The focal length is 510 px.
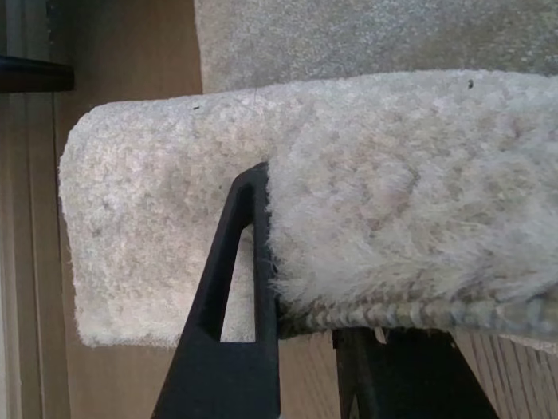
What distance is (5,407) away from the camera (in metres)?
0.654

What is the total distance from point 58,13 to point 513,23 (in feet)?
2.577

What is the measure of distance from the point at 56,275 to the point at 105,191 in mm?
635

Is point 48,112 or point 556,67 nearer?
point 556,67

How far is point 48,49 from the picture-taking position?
83.2cm

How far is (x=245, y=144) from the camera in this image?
12.5cm

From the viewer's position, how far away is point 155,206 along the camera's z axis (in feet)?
0.440

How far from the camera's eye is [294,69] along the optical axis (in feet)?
1.035

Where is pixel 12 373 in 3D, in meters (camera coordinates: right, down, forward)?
(-0.356, 0.219, 0.664)

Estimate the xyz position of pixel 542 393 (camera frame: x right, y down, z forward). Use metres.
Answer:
(0.107, 0.075, 0.211)

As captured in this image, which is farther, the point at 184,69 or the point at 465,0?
the point at 184,69

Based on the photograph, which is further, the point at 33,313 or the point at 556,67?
the point at 33,313

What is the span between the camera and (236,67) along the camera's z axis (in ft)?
1.211

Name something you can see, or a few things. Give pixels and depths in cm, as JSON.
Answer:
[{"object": "black leg", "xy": [20, 73], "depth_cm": 67.1}]

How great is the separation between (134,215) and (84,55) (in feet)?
2.125

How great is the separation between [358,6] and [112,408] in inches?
20.36

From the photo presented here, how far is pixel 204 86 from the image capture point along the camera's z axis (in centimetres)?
41.1

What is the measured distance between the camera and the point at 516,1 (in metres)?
0.205
